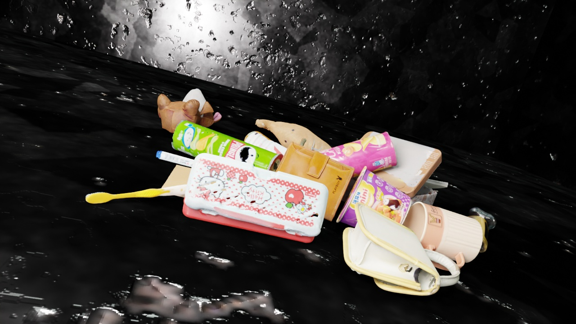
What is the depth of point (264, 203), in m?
0.555
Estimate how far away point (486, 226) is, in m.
0.821
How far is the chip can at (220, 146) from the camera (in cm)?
85.5
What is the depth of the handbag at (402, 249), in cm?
59.0
